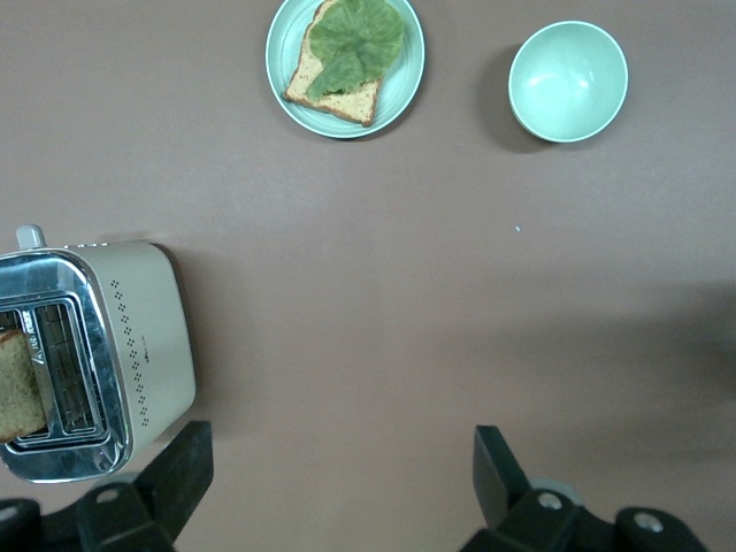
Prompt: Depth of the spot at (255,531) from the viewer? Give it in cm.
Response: Roughly 65.9 centimetres

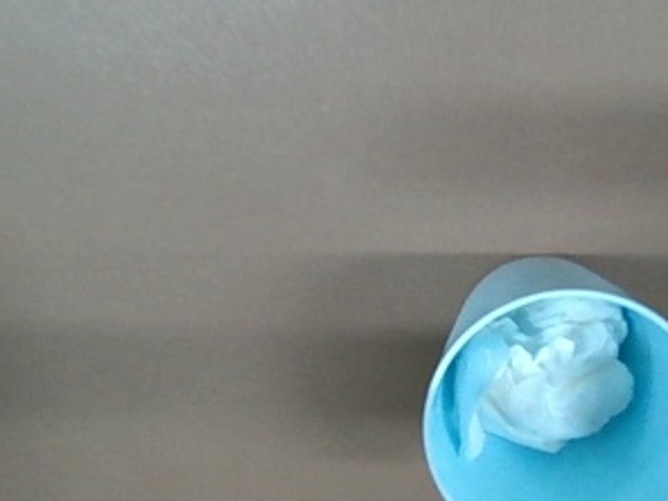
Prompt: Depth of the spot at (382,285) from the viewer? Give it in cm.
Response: Roughly 30.4 centimetres

